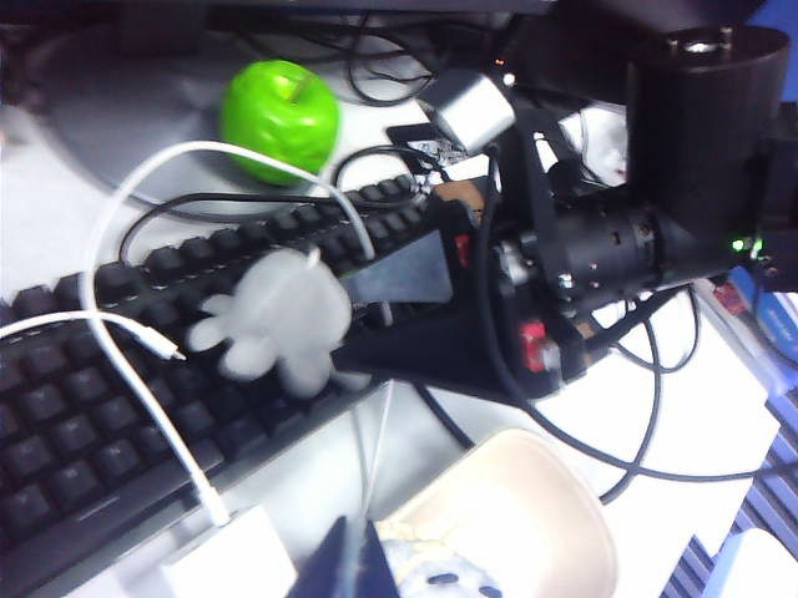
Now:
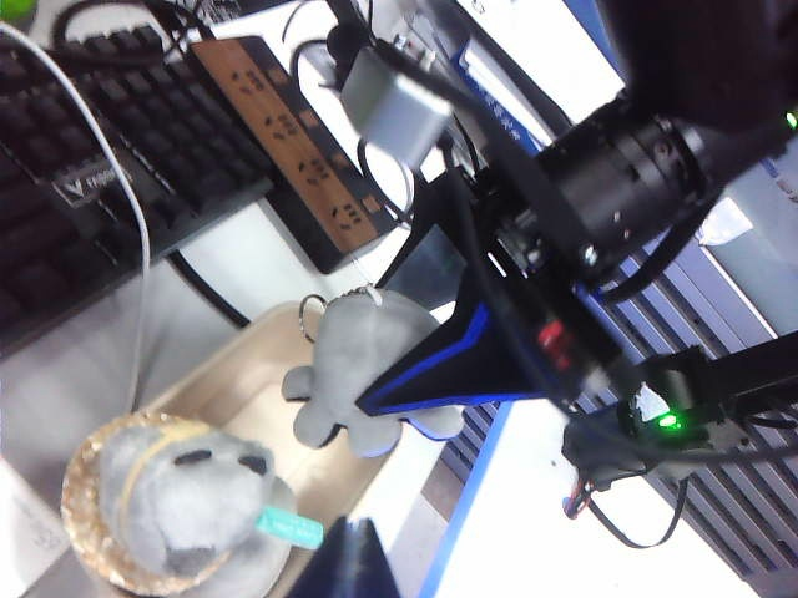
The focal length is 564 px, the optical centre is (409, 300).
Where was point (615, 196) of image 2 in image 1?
moved
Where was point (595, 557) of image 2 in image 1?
out of view
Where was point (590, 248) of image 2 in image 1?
moved
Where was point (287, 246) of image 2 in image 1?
hidden
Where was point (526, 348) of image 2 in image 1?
moved
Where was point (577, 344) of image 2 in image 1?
moved
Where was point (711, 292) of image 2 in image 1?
out of view
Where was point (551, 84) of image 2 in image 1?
hidden
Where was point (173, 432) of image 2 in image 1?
[426, 550]
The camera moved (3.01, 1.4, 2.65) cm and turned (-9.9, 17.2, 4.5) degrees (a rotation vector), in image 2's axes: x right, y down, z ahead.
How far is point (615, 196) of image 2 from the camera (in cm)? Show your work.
Match in image 1: it moved, so can't triangulate
Estimated depth ≈ 20.7 cm
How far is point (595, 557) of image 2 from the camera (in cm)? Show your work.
Match in image 1: out of view, so can't triangulate
Estimated depth ≈ 48.6 cm
